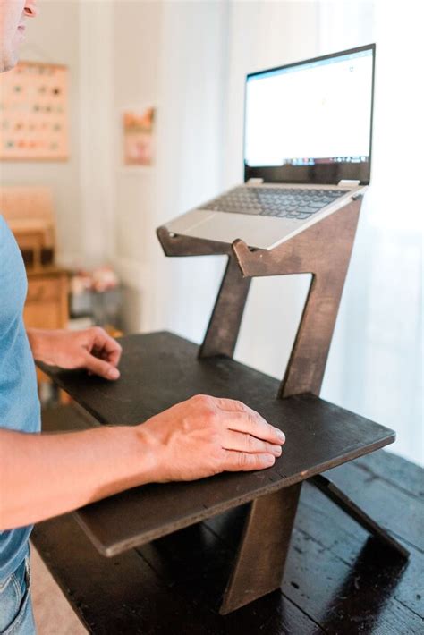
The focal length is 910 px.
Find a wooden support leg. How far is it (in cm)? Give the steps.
Pixel: (262, 548)
Endpoints: (224, 614), (292, 485)
Span in pixels = √((292 − 224)² + (614 − 485)²) = 146 px
True span ≈ 17.7 cm
Distance = focal length × true span / span in pixels = 910 × 17.7 / 146 = 110.3 cm
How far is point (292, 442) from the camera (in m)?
1.050
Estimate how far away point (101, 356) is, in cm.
129.3
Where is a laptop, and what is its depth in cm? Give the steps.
Pixel: (296, 151)
Endpoints: (228, 242), (373, 44)
Span in pixels = √((373 − 228)² + (242 − 44)²) = 245 px
True span ≈ 32.5 cm
Distance = focal length × true span / span in pixels = 910 × 32.5 / 245 = 120.7 cm
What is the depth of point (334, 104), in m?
1.176
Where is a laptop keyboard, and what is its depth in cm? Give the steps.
Pixel: (275, 202)
Endpoints: (198, 207), (344, 193)
Span in pixels = √((344 − 198)² + (207 − 193)²) = 147 px
True span ≈ 19.5 cm
Distance = focal length × true span / span in pixels = 910 × 19.5 / 147 = 120.7 cm
